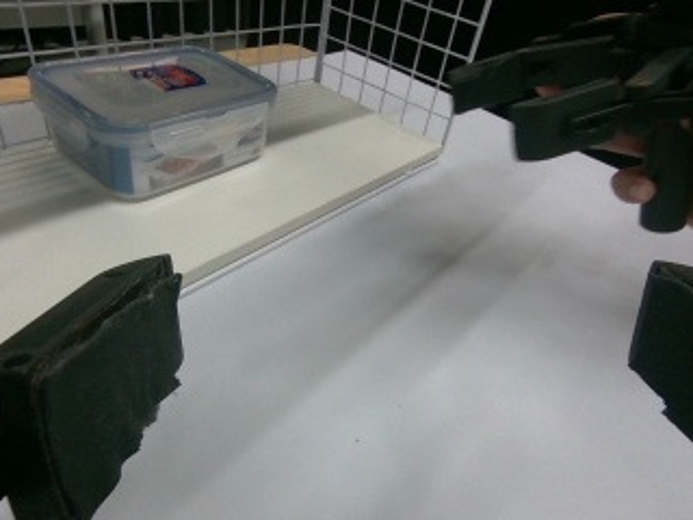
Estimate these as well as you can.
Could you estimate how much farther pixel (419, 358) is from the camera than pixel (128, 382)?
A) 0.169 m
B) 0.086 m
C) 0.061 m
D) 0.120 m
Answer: A
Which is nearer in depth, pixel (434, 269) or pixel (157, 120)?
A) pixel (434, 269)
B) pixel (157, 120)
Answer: B
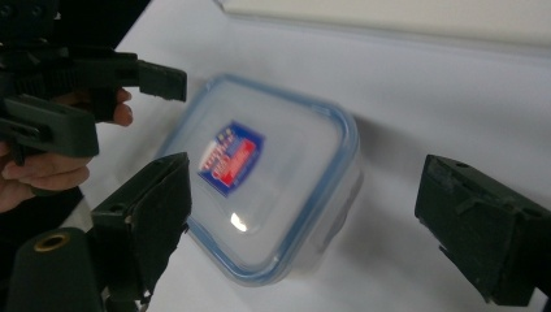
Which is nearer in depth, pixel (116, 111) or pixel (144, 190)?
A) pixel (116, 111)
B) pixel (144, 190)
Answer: B
